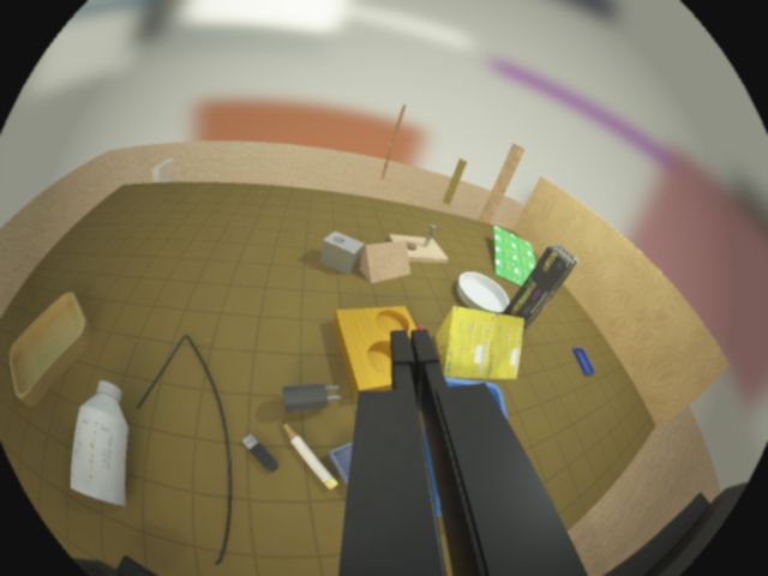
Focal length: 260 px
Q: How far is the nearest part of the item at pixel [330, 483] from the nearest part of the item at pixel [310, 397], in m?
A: approximately 0.01 metres
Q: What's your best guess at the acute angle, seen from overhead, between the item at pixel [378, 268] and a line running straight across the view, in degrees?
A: approximately 35 degrees
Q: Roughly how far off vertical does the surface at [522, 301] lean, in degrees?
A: approximately 0 degrees
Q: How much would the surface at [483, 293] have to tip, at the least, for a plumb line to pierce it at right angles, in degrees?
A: approximately 1 degree
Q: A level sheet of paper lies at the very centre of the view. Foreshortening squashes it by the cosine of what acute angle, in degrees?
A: approximately 52 degrees
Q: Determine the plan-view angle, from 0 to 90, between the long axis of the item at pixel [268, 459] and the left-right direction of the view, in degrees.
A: approximately 36 degrees
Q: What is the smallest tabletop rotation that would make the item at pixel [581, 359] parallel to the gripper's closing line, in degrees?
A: approximately 89 degrees
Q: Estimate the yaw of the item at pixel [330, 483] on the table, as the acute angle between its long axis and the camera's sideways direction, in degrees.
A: approximately 46 degrees
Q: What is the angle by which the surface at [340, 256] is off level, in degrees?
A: approximately 90 degrees
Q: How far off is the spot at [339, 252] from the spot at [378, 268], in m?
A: approximately 0.08 metres
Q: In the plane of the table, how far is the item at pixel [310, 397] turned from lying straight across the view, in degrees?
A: approximately 17 degrees
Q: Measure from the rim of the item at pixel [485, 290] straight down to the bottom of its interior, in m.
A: approximately 0.02 metres
